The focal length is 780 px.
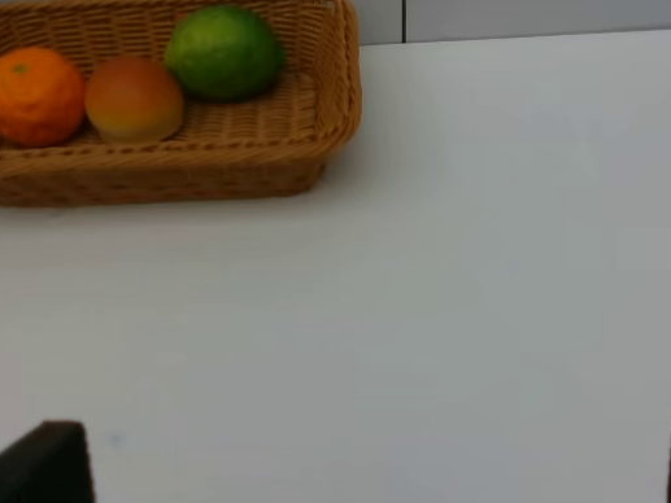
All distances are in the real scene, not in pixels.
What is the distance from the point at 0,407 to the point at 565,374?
31.5 centimetres

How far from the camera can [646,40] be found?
63.7 cm

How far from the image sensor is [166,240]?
1.723ft

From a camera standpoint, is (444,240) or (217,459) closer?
(217,459)

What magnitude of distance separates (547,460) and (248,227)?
9.62 inches

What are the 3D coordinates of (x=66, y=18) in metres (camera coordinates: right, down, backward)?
(-0.208, -0.180, -0.617)

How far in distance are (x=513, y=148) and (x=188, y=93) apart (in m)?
0.249

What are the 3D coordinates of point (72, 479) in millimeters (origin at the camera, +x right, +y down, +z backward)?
(-37, 32, -112)

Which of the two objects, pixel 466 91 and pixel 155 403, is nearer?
pixel 155 403

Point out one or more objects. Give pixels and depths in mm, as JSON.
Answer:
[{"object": "tan basket", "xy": [146, 179], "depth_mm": 514}]

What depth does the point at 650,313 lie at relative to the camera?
453mm

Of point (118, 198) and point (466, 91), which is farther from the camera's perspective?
point (466, 91)

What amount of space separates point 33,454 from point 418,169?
1.536 feet

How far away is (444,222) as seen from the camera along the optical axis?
517mm

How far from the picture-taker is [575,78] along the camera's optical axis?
2.001 ft

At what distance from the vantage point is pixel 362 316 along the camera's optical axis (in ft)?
1.535

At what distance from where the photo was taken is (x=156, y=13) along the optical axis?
0.614 m

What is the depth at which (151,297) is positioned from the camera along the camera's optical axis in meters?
0.493
